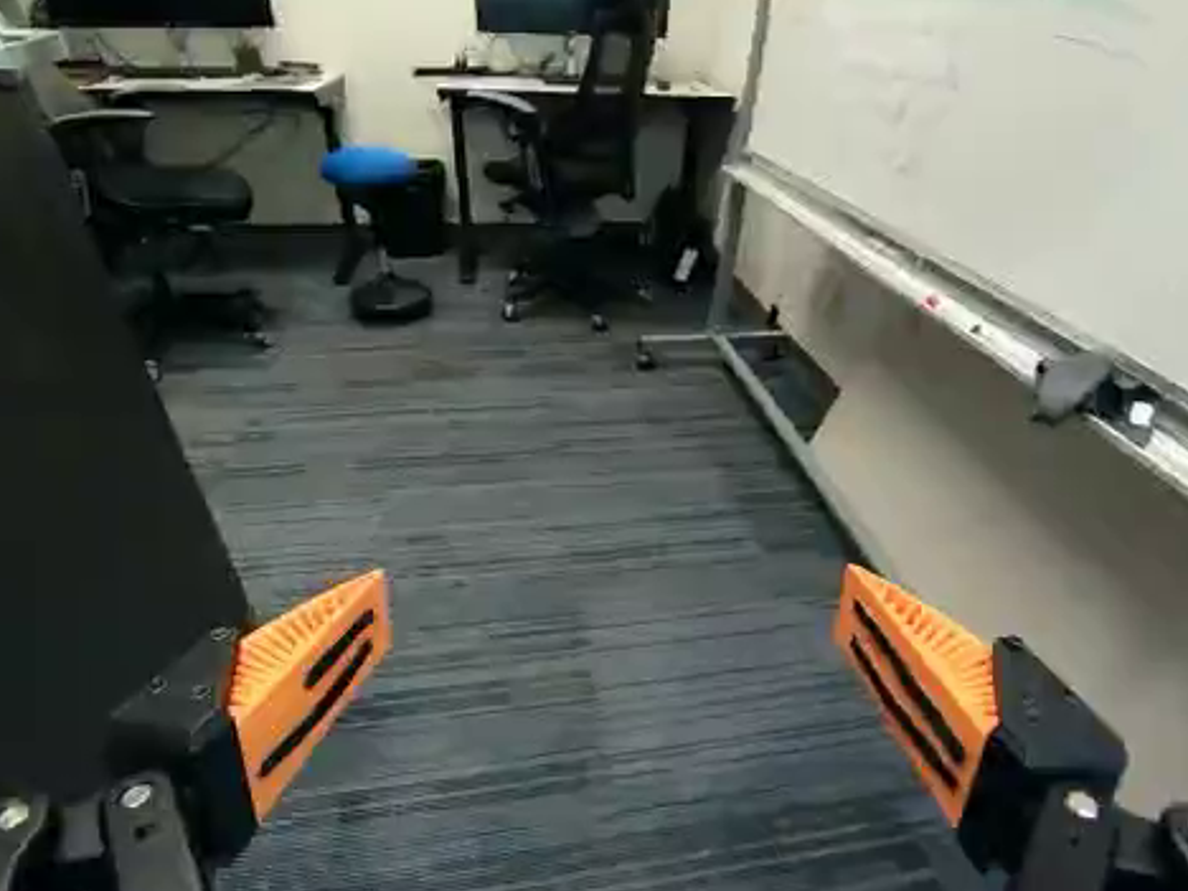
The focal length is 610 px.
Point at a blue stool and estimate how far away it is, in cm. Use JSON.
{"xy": [382, 181], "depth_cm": 204.3}
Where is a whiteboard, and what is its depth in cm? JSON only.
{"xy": [1080, 41], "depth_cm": 76.5}
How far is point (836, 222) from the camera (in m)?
1.351
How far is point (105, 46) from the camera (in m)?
2.503
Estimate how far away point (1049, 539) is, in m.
0.997
